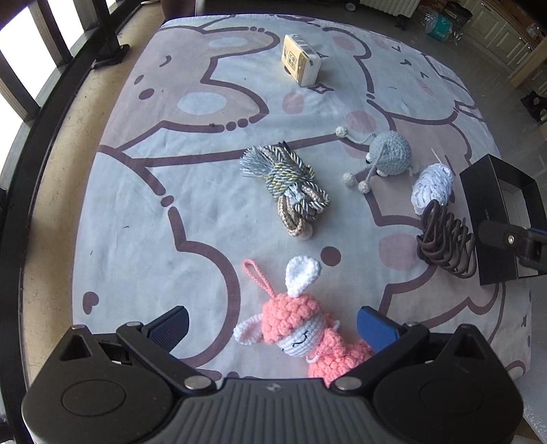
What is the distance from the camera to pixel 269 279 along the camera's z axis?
0.812 ft

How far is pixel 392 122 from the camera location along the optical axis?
0.309 meters

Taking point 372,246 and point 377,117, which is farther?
point 377,117

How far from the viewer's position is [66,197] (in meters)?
0.293

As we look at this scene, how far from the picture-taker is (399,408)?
47 millimetres

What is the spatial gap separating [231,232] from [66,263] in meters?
0.254

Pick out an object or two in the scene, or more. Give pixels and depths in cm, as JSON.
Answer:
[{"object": "pink bunny", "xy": [301, 328], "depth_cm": 20.2}]

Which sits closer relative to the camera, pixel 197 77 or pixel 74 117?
pixel 197 77

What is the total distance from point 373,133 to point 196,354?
1.112ft

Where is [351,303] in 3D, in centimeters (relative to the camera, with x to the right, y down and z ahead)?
(8.0, 5.3, 25.1)

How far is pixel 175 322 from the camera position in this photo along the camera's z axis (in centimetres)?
11.8

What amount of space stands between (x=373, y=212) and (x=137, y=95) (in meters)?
0.361

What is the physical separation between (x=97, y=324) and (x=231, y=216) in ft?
0.630

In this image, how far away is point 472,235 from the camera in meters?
0.237

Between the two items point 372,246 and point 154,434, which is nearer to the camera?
point 154,434

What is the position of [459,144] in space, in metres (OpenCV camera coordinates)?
(0.322, -0.185, 0.328)

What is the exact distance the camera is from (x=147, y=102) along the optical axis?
0.916ft

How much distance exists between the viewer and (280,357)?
0.769ft
